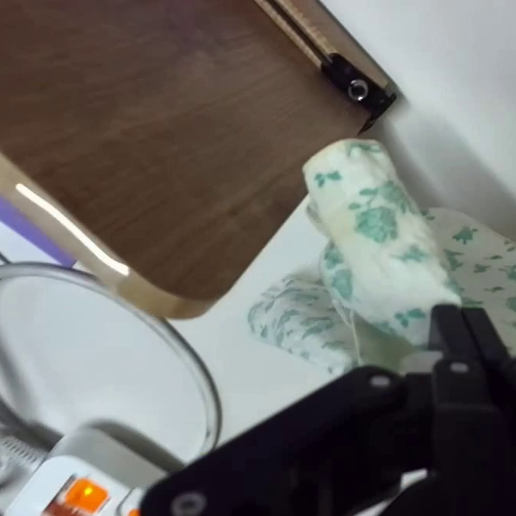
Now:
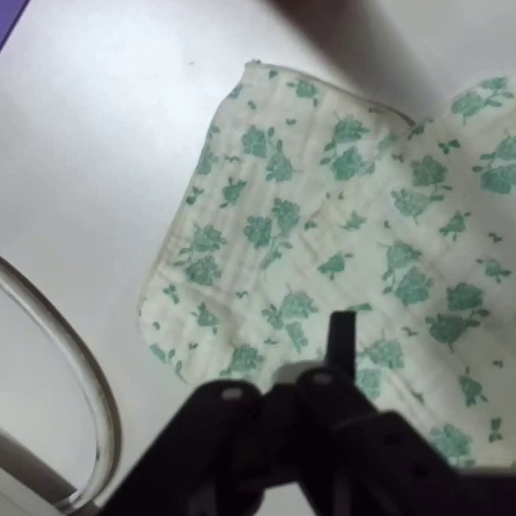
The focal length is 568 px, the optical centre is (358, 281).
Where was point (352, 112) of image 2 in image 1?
[387, 200]
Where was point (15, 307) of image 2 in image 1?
[149, 334]
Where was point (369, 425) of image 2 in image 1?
on the gripper
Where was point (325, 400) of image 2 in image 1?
on the gripper
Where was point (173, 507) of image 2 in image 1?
on the gripper
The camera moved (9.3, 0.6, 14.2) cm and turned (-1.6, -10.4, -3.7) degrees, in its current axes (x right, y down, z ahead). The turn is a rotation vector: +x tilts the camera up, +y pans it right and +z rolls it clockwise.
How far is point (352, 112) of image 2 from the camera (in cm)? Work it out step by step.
Same point in image 1: (387, 200)
Lens distortion: small
Corrected for the turn = (387, 200) rotated by (1.6, 10.4, 3.7) degrees = (499, 187)
Shift in x = 499 − 352 = 147 px
Pixels from centre = 499 − 358 = 141 px
Depth = (focal length × move right − pixels from centre × move ahead) / shift = (568 × 9.3 − 141 × 14.2) / 147 = (5282.4 − 2002.2) / 147 = 3280.2 / 147 = 22.3 cm
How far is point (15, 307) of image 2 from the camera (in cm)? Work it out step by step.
Same point in image 1: (149, 334)
Lens distortion: small
Corrected for the turn = (149, 334) rotated by (1.6, 10.4, 3.7) degrees = (258, 306)
Shift in x = 258 − 15 = 243 px
Pixels from centre = 258 − 358 = -100 px
Depth = (focal length × move right − pixels from centre × move ahead) / shift = (568 × 9.3 − (-100) × 14.2) / 243 = (5282.4 − (-1420)) / 243 = 6702.4 / 243 = 27.6 cm
